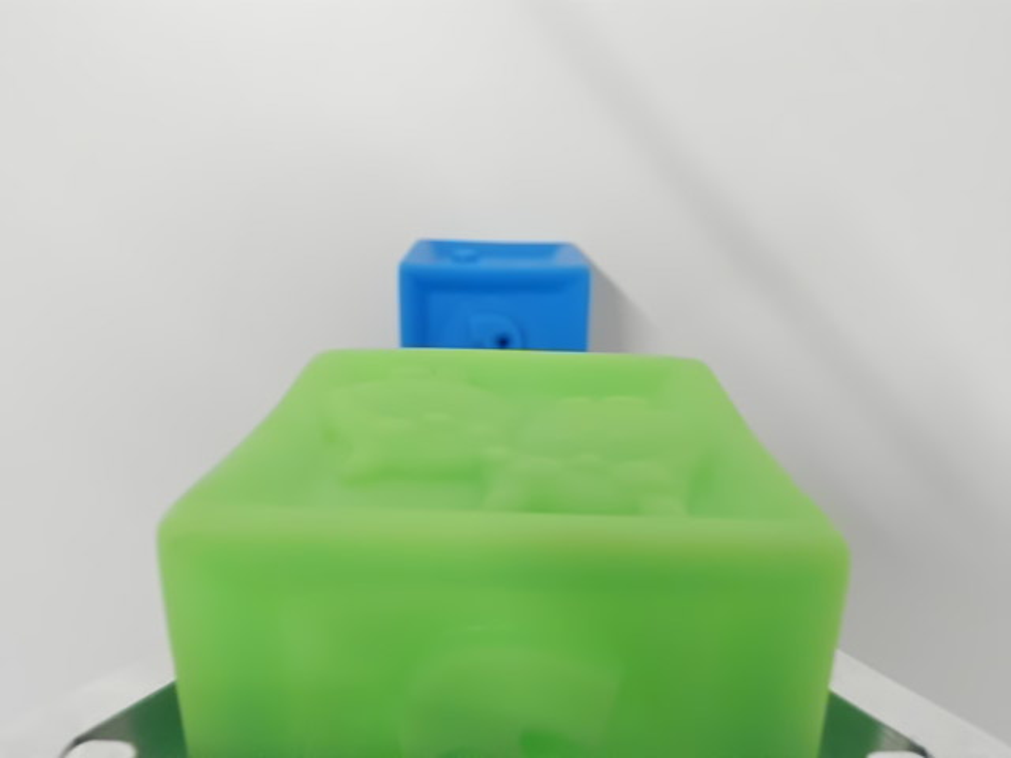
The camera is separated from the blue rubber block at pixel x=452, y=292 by two hundred twenty-three millimetres.
